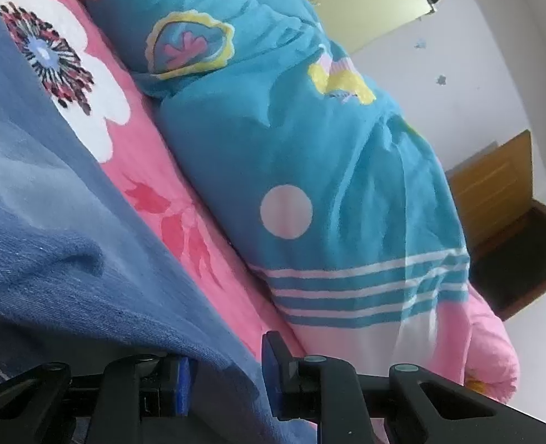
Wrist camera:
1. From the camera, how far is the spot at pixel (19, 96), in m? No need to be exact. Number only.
0.20
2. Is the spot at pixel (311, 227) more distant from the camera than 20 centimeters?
yes
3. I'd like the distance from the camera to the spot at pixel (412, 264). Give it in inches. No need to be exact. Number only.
18
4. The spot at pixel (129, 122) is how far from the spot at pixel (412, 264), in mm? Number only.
349
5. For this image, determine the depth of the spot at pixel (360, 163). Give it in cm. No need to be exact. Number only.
47
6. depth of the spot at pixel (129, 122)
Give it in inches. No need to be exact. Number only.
16
